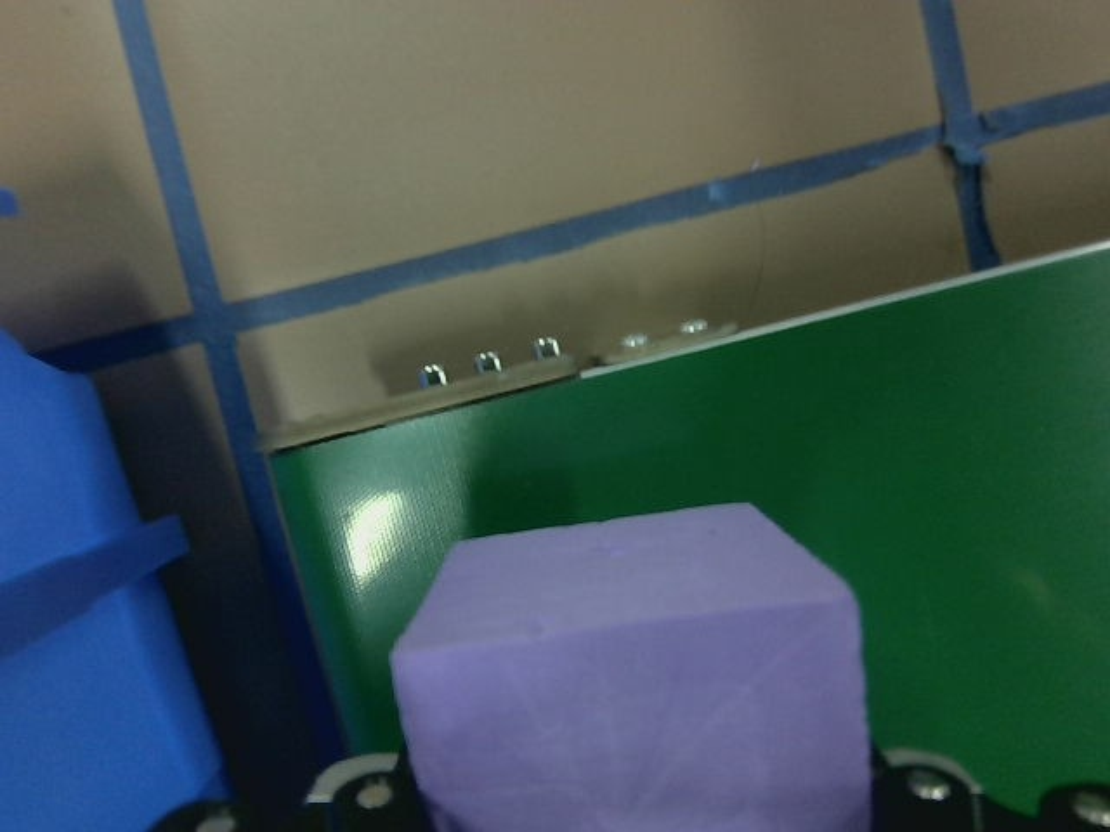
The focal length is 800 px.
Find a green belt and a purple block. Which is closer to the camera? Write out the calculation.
Green belt: at (375, 529), depth ≈ 18.5 cm
Purple block: at (632, 685), depth ≈ 12.0 cm
Compare the depths: 12.0 < 18.5
Closer to the camera: purple block
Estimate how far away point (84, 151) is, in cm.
25.1
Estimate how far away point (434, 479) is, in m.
0.183
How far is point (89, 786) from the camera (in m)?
0.214
